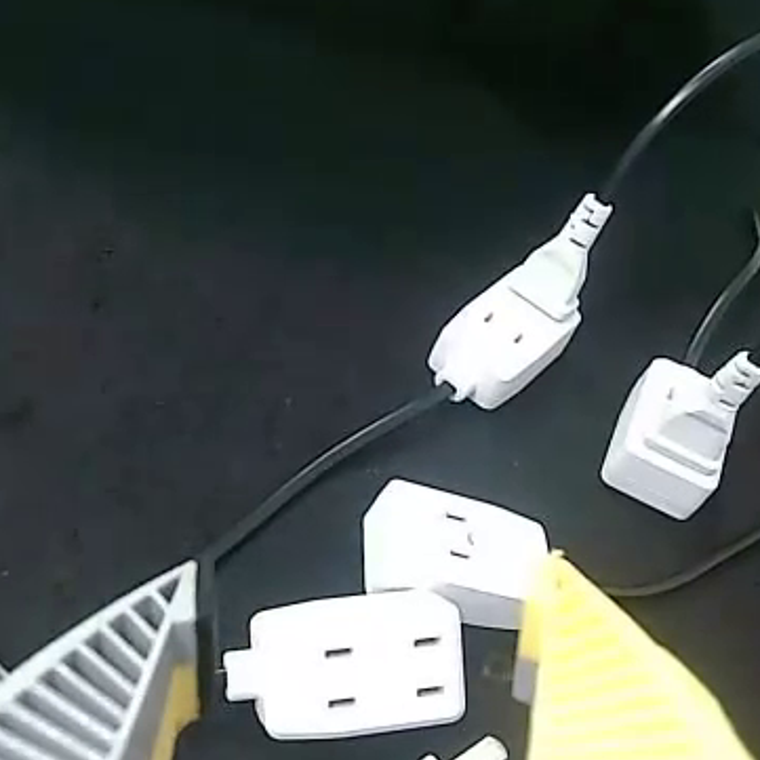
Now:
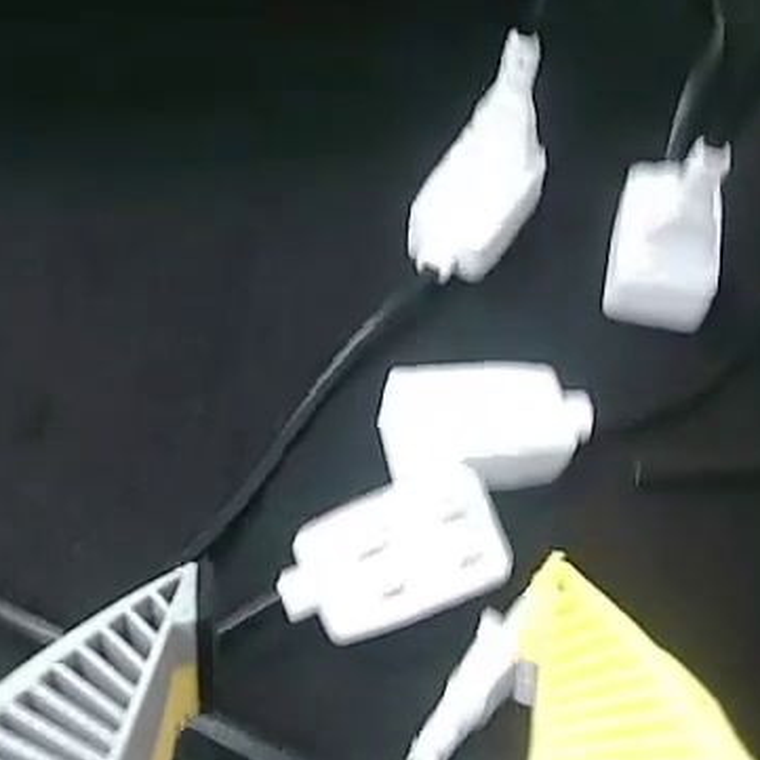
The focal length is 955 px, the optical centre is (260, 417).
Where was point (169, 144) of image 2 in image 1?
[218, 193]
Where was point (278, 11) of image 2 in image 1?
[354, 107]
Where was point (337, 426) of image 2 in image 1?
[317, 516]
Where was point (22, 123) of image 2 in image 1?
[78, 128]
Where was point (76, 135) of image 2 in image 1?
[129, 157]
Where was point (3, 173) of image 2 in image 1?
[46, 169]
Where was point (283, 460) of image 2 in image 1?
[254, 533]
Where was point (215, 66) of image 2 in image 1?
[282, 136]
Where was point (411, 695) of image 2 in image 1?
out of view
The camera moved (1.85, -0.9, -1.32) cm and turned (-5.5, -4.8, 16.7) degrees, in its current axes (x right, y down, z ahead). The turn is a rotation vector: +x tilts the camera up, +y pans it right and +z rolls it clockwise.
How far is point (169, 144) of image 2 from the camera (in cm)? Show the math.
Same point in image 1: (218, 193)
Lens distortion: small
Corrected for the turn = (218, 193) rotated by (5.5, 4.8, -16.7) degrees = (219, 106)
Shift in x = 219 - 169 = 50 px
Pixels from centre = 219 - 260 = -41 px
Depth = (focal length * move right - pixels from centre * move ahead) / shift = (955 * 1.85 - (-41) * (-1.32)) / 50 = (1766.75 - 54.12) / 50 = 1712.63 / 50 = 34.3 cm
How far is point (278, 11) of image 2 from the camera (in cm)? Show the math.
Same point in image 1: (354, 107)
Lens distortion: small
Corrected for the turn = (354, 107) rotated by (5.5, 4.8, -16.7) degrees = (328, -26)
Shift in x = 328 - 278 = 50 px
Pixels from centre = 328 - 260 = 68 px
Depth = (focal length * move right - pixels from centre * move ahead) / shift = (955 * 1.85 - 68 * (-1.32)) / 50 = (1766.75 - (-89.76)) / 50 = 1856.51 / 50 = 37.1 cm
